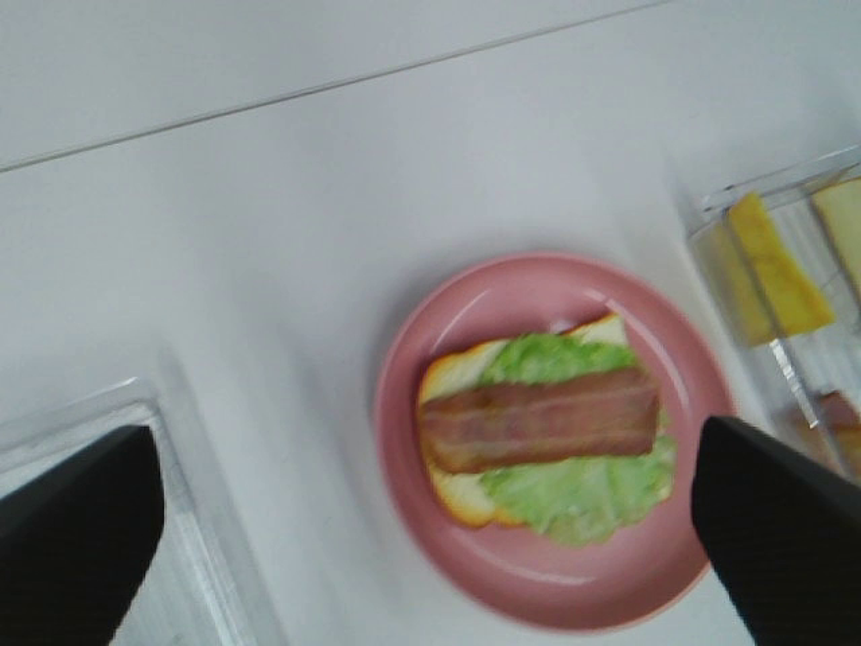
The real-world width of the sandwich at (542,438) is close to 14 cm.
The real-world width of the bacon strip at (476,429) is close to 4 cm.
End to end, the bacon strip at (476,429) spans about 13 cm.
